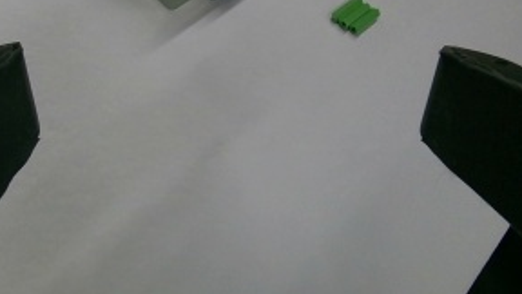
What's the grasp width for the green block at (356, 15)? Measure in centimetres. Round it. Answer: The green block at (356, 15) is roughly 2 centimetres across.
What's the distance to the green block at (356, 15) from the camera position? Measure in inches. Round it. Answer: The camera sees the green block at (356, 15) at a depth of 9 inches.
